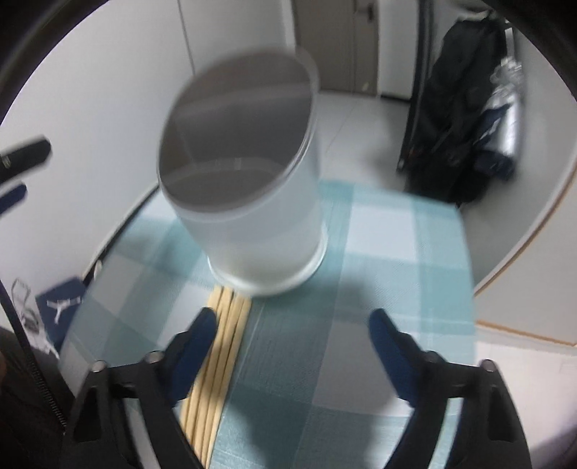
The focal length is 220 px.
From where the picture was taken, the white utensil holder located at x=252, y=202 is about 4 inches away.
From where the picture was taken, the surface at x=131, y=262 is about 9 inches away.
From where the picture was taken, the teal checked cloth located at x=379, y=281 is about 8 inches away.
